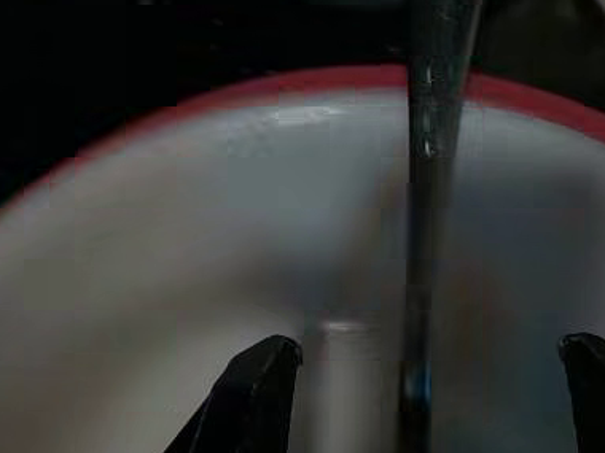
1. Do you think the spot at pixel (179,189) or the spot at pixel (513,30) is closer to the camera?
spot at pixel (179,189)
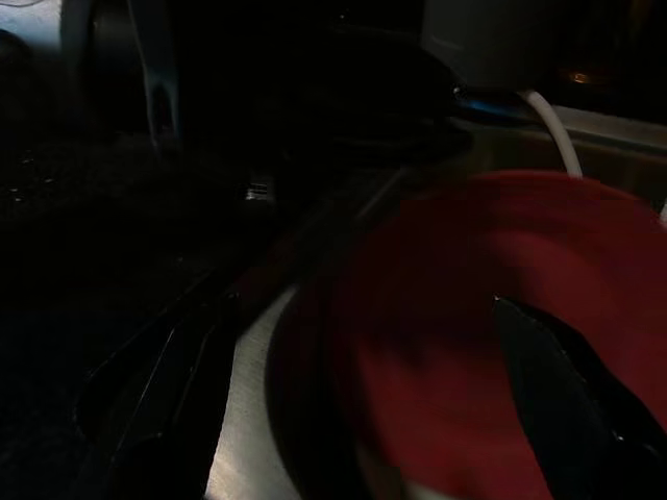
2. Do you think the spot at pixel (291,330) or the spot at pixel (264,459) is closer to the camera?
spot at pixel (264,459)
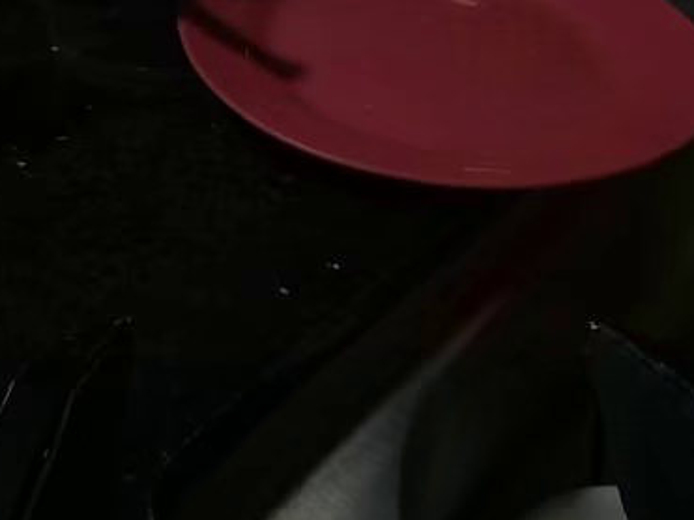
3. Do you think the spot at pixel (414,341) or the spot at pixel (565,57) is closer to the camera?
spot at pixel (414,341)
